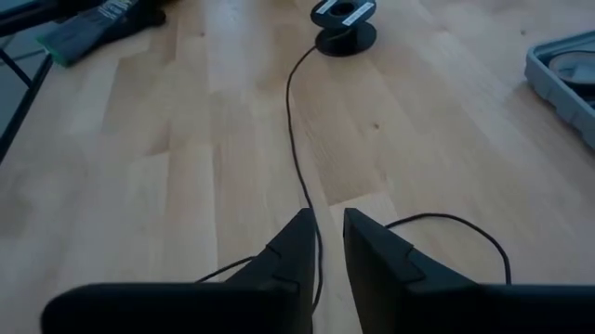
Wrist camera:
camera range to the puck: 0.293 metres
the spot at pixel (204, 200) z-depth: 0.245 metres
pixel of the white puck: not in frame
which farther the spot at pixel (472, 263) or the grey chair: not in this picture
